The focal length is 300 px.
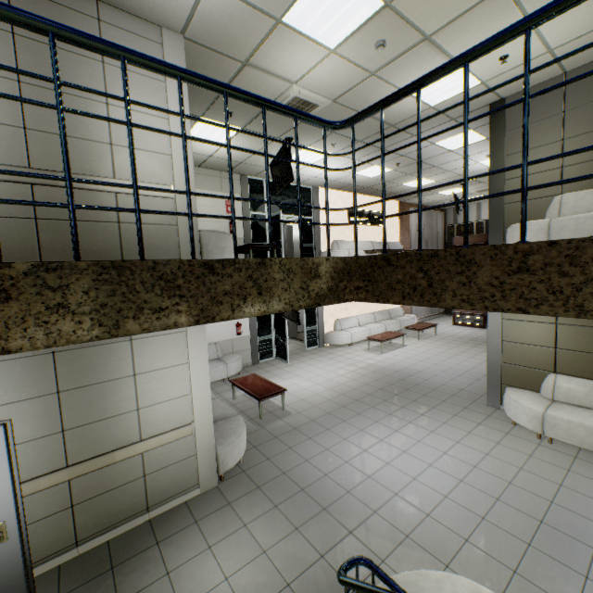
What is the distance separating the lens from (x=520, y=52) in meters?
4.86

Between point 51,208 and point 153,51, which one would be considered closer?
point 51,208

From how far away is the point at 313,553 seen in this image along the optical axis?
359 centimetres

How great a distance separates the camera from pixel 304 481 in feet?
15.8

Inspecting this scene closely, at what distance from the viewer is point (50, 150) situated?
3.41 meters

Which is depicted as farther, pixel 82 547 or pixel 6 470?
pixel 82 547

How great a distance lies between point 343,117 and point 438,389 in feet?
23.9

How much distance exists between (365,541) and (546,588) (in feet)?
6.06

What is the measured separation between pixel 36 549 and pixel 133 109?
18.2ft

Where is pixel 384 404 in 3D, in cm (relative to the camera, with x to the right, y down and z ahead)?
(217, 267, 734)

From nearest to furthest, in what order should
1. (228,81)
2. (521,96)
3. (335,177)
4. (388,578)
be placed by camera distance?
(388,578) < (228,81) < (521,96) < (335,177)

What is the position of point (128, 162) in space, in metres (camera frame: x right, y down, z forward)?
(-2.20, -1.76, 3.89)

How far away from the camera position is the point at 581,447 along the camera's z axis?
16.8 feet

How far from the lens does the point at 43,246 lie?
11.2 feet

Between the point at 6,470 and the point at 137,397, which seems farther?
the point at 137,397

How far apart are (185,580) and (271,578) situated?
3.17 feet

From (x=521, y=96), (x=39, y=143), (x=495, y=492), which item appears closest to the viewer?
(x=39, y=143)

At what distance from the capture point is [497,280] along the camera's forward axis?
1.31 m

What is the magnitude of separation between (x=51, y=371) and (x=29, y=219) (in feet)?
5.78

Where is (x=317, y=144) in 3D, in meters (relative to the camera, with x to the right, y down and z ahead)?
(0.57, -4.15, 8.08)

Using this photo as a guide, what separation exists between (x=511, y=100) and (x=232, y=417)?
8590 mm

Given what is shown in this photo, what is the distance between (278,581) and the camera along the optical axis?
3291 millimetres

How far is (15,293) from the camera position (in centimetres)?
98
